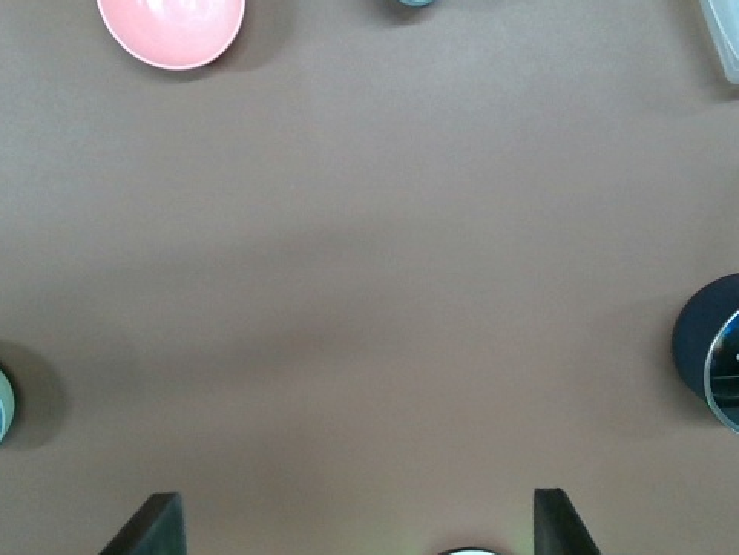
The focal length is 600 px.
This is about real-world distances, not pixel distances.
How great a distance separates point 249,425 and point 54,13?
1.581ft

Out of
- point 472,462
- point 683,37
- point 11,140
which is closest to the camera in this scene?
point 683,37

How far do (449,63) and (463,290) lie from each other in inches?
9.45

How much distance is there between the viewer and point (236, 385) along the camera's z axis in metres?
0.70

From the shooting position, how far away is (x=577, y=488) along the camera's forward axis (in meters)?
0.71

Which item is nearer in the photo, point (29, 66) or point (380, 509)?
point (29, 66)

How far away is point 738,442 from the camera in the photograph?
0.69m

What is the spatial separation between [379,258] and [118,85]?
322 millimetres

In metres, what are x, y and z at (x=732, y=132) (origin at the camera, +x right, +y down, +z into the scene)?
(0.382, -0.153, 0.602)

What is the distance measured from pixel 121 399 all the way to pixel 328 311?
268 millimetres

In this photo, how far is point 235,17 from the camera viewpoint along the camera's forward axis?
57.5 cm

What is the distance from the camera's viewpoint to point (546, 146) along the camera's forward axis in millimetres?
615

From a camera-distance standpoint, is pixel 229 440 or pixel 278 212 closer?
pixel 278 212

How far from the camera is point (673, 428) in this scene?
68.9 centimetres

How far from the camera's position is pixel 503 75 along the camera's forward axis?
0.60 meters

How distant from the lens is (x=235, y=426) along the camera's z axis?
2.325 feet

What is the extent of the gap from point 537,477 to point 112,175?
0.60m

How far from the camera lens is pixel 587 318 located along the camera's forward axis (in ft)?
2.16

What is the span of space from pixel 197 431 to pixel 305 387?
14.3cm

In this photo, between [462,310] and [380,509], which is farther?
[380,509]

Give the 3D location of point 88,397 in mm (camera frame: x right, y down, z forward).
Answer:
(-328, 141, 707)

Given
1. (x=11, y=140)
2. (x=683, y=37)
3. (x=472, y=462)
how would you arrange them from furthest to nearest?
(x=472, y=462) > (x=11, y=140) > (x=683, y=37)

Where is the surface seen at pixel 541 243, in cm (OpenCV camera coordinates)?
(18.9, -3.8, 64.0)
